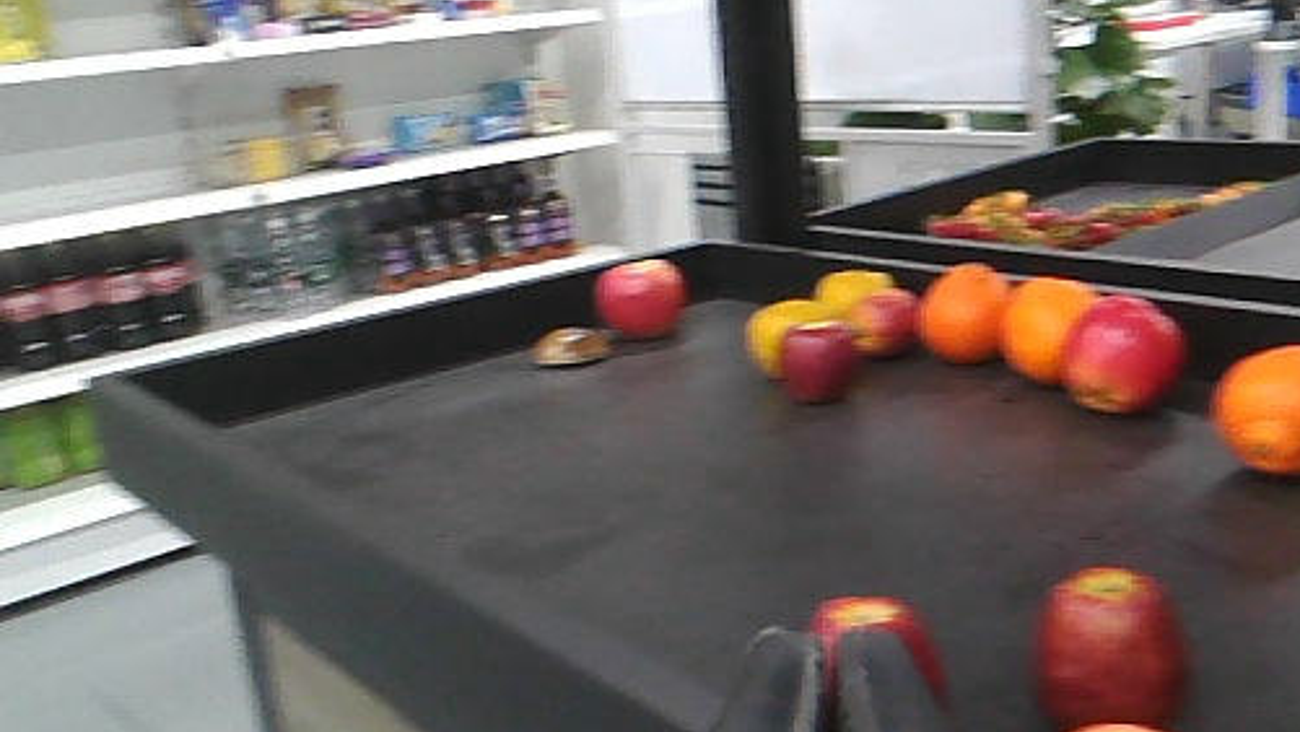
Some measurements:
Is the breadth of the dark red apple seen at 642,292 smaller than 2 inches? No.
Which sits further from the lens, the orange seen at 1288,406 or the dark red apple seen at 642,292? The dark red apple.
